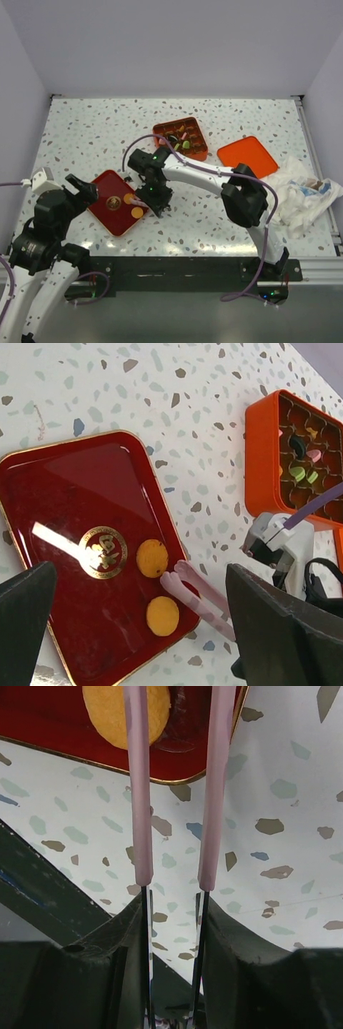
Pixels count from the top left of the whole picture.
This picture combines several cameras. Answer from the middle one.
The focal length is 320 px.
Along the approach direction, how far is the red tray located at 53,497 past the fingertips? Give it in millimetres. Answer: 150 millimeters forward.
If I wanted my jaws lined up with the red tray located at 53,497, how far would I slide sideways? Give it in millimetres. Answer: 96 millimeters to the left to line up with the red tray located at 53,497.
